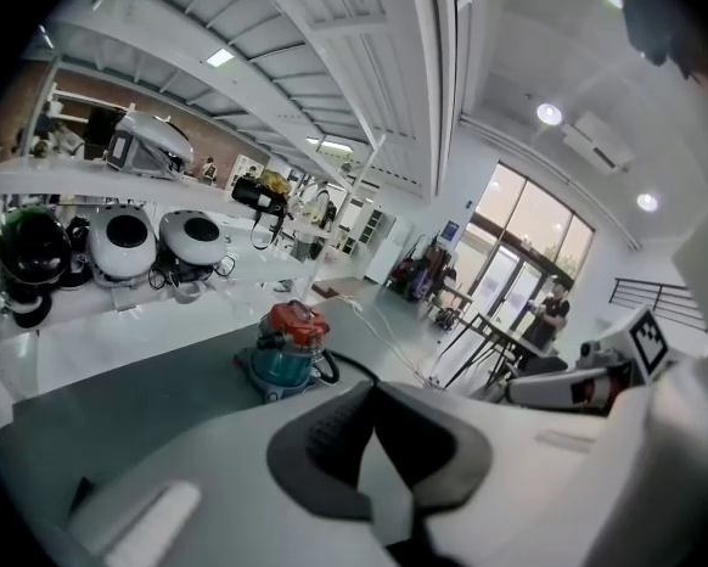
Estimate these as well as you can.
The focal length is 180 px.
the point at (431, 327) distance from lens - 2.95 meters.
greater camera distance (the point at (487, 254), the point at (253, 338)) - The point at (487, 254).
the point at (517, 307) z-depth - 3.67 meters.
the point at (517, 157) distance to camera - 3.15 meters.
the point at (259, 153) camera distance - 4.86 meters.
